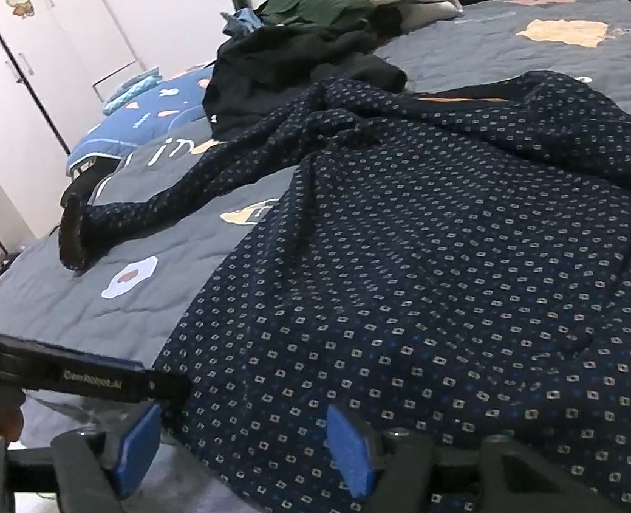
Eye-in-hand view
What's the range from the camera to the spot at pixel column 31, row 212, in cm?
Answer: Around 180.0cm.
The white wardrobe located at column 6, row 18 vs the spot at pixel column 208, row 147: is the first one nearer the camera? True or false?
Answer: false
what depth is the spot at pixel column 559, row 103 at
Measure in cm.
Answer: The spot at pixel column 559, row 103 sits about 34.5cm away.
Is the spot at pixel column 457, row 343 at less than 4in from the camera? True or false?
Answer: false
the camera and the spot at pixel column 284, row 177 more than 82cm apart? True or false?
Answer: false
